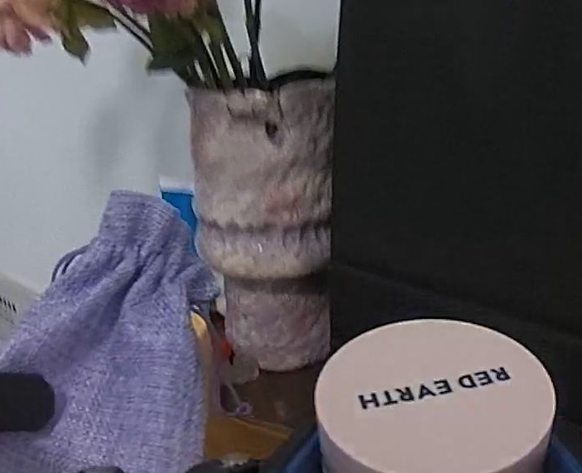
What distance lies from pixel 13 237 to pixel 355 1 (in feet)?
2.994

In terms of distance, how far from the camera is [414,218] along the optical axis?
0.368 m

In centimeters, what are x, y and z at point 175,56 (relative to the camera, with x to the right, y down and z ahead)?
(-9.2, -13.6, 45.5)

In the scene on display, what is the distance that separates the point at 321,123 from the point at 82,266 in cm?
27.4

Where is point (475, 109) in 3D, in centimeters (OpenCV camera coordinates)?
(9.9, -7.1, 32.2)

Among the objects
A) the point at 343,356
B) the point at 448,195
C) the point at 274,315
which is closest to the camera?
the point at 343,356

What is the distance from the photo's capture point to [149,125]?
70.8 cm

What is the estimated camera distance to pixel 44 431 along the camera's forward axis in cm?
19.3

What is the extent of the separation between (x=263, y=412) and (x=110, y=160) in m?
0.439

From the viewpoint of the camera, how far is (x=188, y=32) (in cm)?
44.6

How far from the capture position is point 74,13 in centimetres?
42.8

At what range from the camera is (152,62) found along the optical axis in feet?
1.494

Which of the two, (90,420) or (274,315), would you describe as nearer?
(90,420)

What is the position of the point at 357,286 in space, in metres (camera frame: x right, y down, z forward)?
(0.045, 0.034, 0.415)

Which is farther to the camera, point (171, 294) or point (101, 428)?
point (171, 294)

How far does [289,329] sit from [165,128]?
0.304 metres

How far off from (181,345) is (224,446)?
18.9 cm

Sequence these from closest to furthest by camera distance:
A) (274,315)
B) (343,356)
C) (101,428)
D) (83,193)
(343,356), (101,428), (274,315), (83,193)

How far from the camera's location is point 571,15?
271 mm

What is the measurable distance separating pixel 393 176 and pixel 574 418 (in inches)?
7.28

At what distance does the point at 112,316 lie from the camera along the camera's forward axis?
21.4cm

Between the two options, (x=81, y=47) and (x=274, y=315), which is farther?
(x=274, y=315)

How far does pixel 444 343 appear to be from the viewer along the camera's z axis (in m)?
0.134
